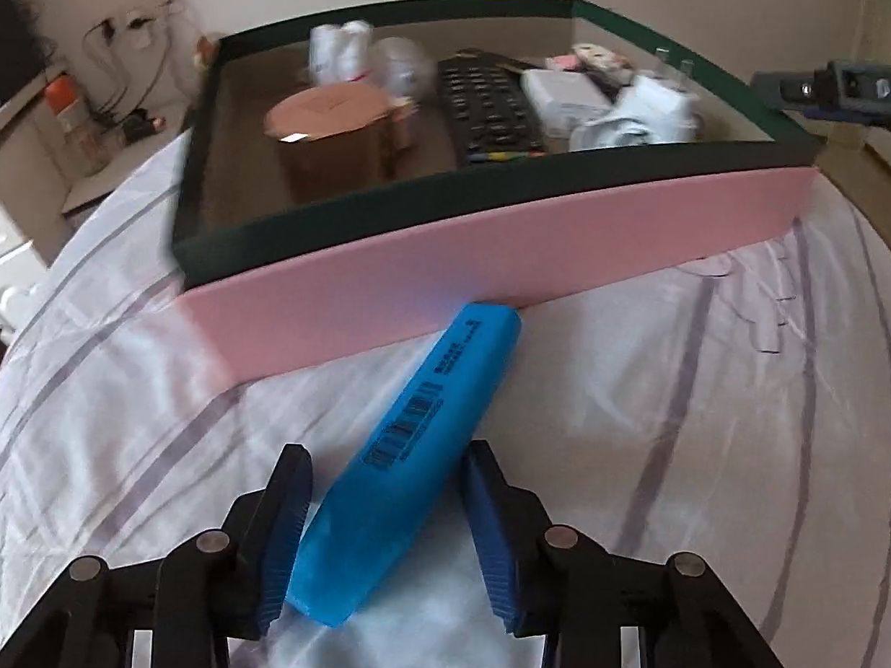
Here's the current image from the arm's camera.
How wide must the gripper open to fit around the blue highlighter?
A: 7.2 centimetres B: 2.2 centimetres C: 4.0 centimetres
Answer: B
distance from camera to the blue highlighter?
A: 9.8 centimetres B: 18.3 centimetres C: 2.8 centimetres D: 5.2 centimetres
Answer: A
